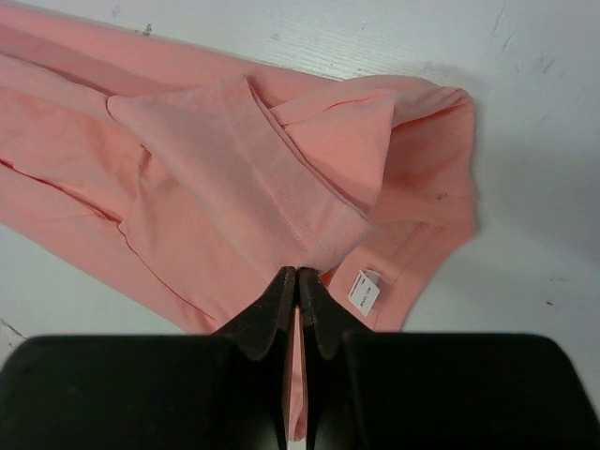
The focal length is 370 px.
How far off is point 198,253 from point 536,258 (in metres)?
0.26

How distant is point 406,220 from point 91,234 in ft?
1.03

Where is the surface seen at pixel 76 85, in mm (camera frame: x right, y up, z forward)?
(-195, 122, 323)

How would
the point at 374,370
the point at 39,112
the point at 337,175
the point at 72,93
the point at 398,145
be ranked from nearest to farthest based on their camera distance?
the point at 374,370 < the point at 337,175 < the point at 398,145 < the point at 72,93 < the point at 39,112

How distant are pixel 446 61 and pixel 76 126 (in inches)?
12.93

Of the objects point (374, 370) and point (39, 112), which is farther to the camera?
point (39, 112)

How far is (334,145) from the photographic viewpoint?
8.29 inches

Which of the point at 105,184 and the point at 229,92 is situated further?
the point at 105,184

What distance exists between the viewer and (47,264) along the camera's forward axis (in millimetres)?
419

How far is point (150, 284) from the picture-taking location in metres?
0.36

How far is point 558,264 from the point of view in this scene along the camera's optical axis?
22.2 centimetres

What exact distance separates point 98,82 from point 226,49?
0.13 m

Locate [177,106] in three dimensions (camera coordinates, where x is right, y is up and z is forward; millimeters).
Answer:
(-87, 85, 269)

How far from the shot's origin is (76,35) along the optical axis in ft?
1.08

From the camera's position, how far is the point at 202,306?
0.34 m

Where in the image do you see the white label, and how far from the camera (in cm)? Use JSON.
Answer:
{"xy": [365, 292], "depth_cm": 27.3}

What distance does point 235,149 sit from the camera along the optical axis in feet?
0.80

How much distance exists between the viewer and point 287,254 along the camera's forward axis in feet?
0.65
